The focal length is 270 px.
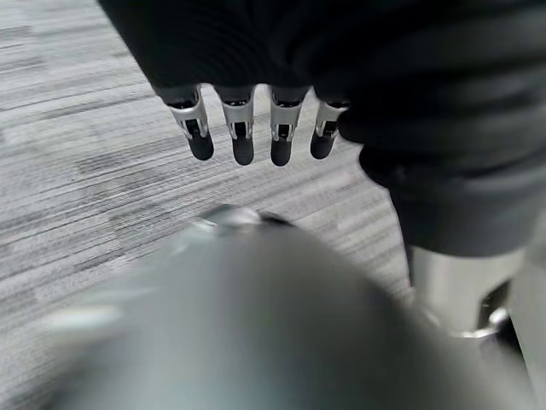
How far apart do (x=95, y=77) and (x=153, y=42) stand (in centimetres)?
65.7

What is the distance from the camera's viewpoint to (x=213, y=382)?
125mm

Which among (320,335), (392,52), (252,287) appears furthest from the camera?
(252,287)

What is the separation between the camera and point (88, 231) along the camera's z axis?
535mm

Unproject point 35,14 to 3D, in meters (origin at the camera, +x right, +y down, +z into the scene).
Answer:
(-0.495, -0.423, 0.530)

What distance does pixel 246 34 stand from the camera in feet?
0.201

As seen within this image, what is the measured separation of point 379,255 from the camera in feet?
2.529

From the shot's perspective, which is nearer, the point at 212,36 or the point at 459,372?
the point at 212,36

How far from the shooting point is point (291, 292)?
0.134m

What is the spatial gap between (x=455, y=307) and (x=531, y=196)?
0.113 feet

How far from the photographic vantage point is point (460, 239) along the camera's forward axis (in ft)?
0.205

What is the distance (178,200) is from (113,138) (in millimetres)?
179

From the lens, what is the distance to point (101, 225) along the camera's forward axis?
0.543 metres

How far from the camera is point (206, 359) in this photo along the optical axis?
0.139m

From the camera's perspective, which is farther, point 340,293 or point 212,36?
point 340,293

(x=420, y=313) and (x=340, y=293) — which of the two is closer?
(x=420, y=313)

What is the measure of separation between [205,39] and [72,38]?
721 mm

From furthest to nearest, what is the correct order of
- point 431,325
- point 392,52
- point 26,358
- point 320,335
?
point 26,358 > point 320,335 > point 431,325 > point 392,52

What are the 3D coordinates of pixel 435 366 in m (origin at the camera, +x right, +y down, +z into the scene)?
(0.071, 0.066, 0.122)

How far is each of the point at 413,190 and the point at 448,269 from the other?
0.024 m

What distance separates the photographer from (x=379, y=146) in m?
0.062

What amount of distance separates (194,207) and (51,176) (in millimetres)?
272

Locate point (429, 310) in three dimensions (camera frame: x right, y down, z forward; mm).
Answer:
(46, 27, 81)
